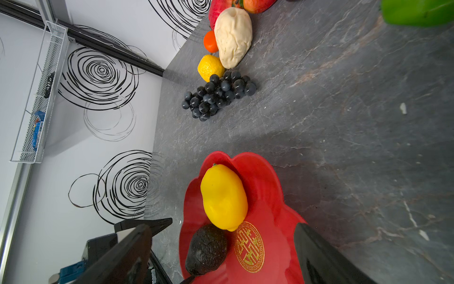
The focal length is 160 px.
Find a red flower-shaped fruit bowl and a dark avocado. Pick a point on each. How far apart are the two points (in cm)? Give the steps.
Red flower-shaped fruit bowl: pixel (262, 258), depth ≈ 20.9 cm
Dark avocado: pixel (207, 252), depth ≈ 23.2 cm
Offset in the image plane ≈ 7.5 cm
Depth offset = 23.2 - 20.9 = 2.3 cm
Distance = sqrt(offset in the image plane^2 + depth offset^2) = sqrt(7.5^2 + 2.3^2) = 7.8 cm
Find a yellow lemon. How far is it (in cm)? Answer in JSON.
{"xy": [224, 197], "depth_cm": 20.1}
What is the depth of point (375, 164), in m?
0.139
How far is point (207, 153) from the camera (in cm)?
35.8
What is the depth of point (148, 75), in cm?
81.8
